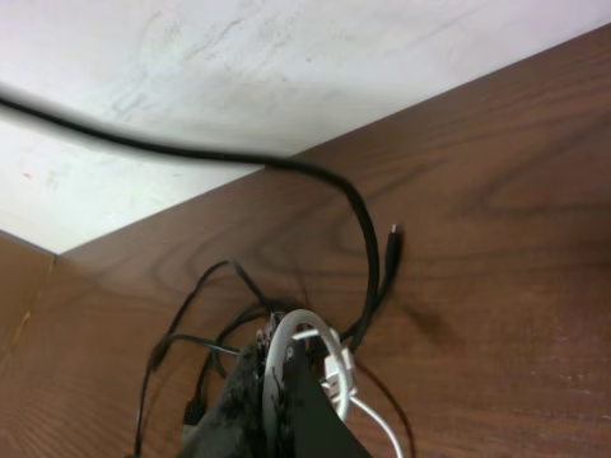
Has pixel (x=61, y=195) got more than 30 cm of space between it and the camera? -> Yes.
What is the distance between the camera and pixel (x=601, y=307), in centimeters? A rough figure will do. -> Approx. 20 cm.
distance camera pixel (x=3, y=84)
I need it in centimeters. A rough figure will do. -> Approx. 40 cm.
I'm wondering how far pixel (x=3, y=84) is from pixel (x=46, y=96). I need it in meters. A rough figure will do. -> Approx. 0.05 m.
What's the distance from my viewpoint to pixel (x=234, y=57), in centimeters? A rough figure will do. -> Approx. 33 cm.
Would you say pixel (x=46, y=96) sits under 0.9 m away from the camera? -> Yes.
